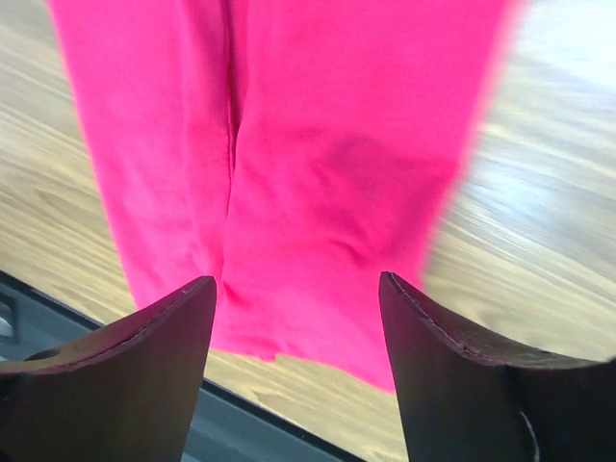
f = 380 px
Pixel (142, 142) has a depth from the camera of 0.207 meters.
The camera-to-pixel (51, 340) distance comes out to 0.356 meters.
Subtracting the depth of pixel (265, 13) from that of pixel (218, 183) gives 0.054 meters.
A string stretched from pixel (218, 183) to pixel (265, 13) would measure 0.086 meters.
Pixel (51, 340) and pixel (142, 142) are 0.261 meters apart.
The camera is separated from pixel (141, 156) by 0.212 meters.
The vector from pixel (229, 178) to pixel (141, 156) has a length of 0.056 meters.
